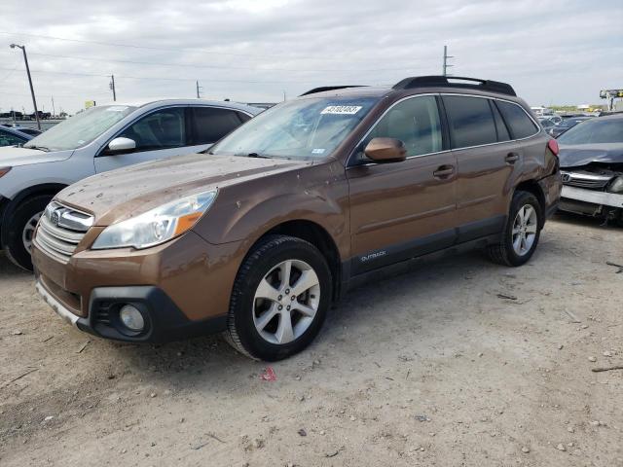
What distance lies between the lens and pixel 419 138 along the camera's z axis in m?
3.97

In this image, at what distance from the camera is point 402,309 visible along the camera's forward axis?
157 inches

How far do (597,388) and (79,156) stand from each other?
4.82 metres

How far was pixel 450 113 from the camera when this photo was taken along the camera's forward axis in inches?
167

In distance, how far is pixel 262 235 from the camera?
9.95ft

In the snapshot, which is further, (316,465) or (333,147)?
(333,147)

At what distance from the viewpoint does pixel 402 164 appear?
3752mm

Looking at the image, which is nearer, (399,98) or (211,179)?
(211,179)

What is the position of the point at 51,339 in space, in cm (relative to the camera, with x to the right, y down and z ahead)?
(-178, 72, 354)

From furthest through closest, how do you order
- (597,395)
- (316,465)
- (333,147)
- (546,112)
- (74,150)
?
(546,112) → (74,150) → (333,147) → (597,395) → (316,465)

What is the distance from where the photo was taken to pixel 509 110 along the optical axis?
4945 mm

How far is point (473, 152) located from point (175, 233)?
2716 millimetres

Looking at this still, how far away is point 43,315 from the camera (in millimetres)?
3943

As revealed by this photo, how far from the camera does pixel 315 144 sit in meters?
3.63

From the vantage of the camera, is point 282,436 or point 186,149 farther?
point 186,149

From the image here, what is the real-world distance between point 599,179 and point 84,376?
641cm

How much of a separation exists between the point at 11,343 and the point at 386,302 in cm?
273

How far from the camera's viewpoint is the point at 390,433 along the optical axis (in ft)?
8.14

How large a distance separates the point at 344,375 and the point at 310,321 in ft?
1.36

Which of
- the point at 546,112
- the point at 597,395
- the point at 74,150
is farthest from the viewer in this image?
the point at 546,112

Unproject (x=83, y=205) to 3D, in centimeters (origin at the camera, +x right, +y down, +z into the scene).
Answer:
(-137, -17, 309)

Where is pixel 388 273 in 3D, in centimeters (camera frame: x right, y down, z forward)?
(57, 30, 380)

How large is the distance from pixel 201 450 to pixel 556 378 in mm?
2002
